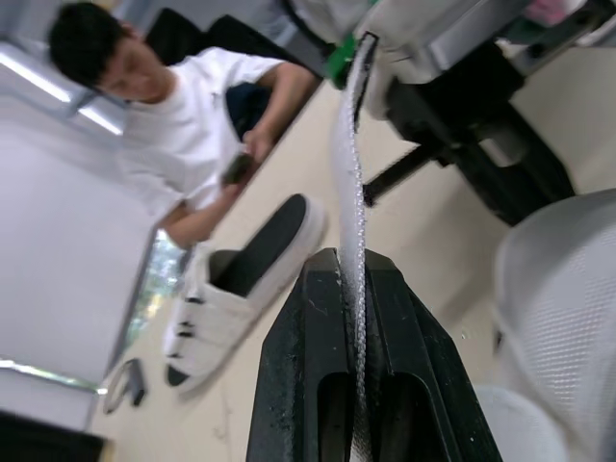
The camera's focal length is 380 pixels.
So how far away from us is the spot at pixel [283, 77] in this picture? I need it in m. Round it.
0.96 m or so.
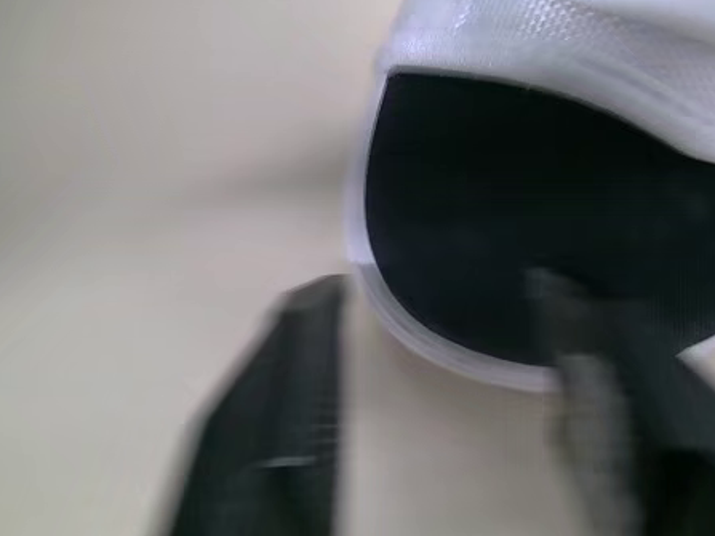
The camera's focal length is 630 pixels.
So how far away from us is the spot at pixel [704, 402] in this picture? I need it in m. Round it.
0.07 m or so.
